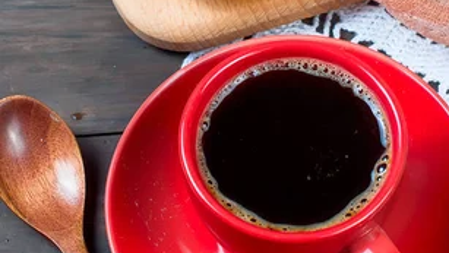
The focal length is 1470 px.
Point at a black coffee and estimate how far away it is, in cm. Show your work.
Pixel: (294, 145)
Endpoints: (199, 149), (386, 142)
Size in pixels = √((386 − 199)² + (149 − 142)²) = 187 px
Actual size ≈ 6.8 cm
Depth = focal length × actual size / size in pixels = 1470 × 6.8 / 187 = 53.5 cm
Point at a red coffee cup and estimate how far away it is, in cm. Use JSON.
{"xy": [329, 242], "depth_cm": 50.7}
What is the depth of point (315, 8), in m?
0.624
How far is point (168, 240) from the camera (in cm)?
55.7
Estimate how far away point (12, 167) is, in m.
0.582
